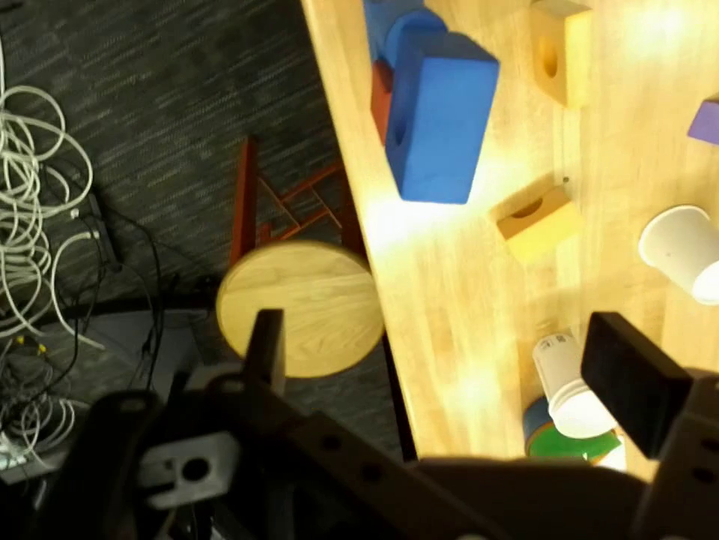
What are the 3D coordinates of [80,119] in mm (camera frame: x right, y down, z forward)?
(-753, -406, 1453)

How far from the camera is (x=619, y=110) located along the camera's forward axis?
22.32 inches

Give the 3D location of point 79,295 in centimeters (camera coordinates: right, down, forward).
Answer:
(-90.6, 8.4, 174.2)

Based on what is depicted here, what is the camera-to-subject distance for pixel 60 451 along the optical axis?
81.66 inches

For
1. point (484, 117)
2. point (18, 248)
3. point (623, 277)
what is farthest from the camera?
point (18, 248)

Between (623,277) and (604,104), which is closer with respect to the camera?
(604,104)

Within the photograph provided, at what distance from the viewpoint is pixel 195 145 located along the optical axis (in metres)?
1.53

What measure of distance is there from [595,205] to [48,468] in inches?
87.20

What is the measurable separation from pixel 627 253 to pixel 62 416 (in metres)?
2.07

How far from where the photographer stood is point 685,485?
3.27 inches

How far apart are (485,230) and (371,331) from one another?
1.706 feet

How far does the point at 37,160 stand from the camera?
1485mm

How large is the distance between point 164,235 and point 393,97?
1.49m

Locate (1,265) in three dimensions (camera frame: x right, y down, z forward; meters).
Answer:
(-1.074, -0.015, 1.606)

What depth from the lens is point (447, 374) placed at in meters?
0.78

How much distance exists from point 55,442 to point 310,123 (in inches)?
61.61

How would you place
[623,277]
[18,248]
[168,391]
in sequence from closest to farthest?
[623,277] → [18,248] → [168,391]

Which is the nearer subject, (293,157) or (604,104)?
(604,104)

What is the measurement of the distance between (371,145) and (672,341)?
0.51 metres

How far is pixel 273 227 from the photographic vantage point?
1679mm

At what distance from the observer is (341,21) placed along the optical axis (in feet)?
1.61

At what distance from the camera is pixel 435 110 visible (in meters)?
0.27
